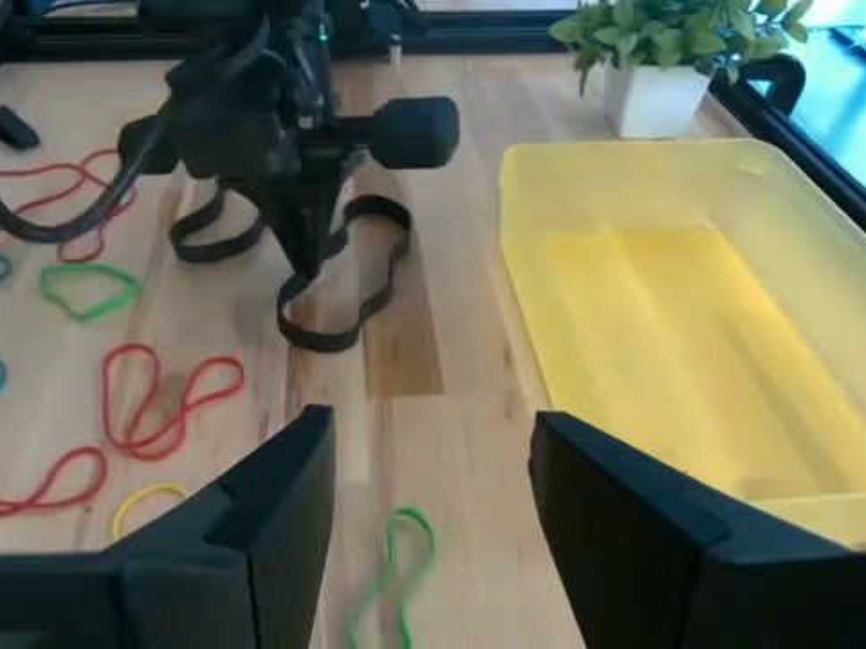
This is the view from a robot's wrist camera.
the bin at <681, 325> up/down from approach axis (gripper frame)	2.8 in down
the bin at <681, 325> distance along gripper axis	9.5 in
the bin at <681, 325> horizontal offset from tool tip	6.7 in right
